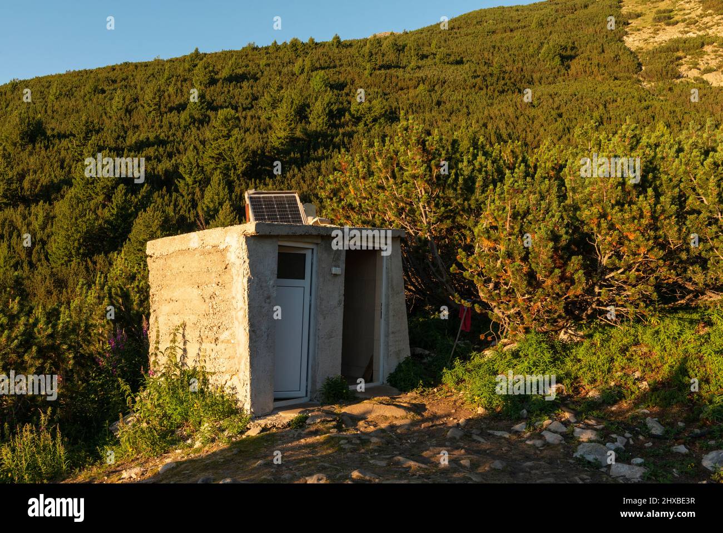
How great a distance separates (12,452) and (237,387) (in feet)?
9.63

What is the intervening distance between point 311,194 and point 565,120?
44.6ft

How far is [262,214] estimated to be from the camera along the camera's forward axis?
902 centimetres

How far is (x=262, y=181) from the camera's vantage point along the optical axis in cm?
2327

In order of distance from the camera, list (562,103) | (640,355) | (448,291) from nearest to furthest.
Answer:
(640,355) < (448,291) < (562,103)

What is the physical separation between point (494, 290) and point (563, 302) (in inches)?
42.9

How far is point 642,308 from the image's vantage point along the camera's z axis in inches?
325

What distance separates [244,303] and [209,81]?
36264 millimetres

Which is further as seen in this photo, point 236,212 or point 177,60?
point 177,60

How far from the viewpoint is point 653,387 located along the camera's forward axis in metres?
7.44

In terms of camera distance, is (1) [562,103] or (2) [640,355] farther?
(1) [562,103]

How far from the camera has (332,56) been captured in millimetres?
46625

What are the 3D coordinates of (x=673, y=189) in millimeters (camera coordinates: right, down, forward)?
(4513, -1117, 8133)

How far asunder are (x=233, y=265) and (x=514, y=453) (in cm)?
402

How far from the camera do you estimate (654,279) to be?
8328mm

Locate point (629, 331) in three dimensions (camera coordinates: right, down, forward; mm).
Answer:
(4123, 1002, 8664)

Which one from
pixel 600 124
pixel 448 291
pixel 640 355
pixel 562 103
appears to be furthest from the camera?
pixel 562 103

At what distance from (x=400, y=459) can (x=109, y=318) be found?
7.08 m

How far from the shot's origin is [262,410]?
7.03 meters

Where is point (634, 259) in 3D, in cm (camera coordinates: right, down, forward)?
(395, -10, 813)

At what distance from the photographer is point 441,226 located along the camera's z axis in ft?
34.4

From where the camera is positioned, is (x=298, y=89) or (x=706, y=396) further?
(x=298, y=89)

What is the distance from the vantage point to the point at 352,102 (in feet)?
111
